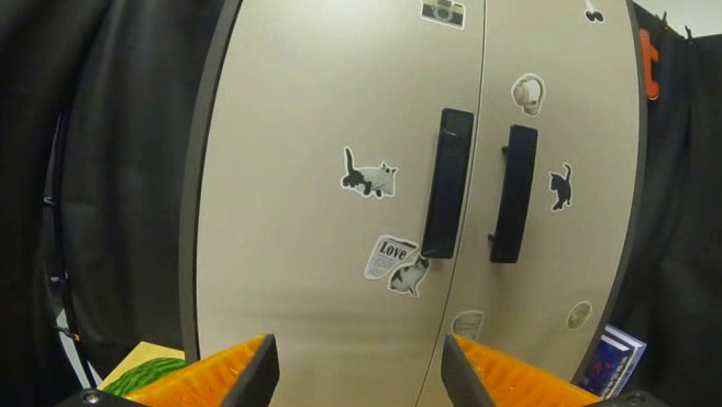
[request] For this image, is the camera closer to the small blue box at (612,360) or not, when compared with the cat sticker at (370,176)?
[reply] nope
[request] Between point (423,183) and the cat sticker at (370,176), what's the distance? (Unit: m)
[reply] ~0.048 meters
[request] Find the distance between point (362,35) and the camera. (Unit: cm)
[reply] ~28.6 centimeters
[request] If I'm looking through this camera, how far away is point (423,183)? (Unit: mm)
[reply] ~310 millimeters
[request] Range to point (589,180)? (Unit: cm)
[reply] ~32.8 centimeters
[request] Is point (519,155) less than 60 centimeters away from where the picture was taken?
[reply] yep
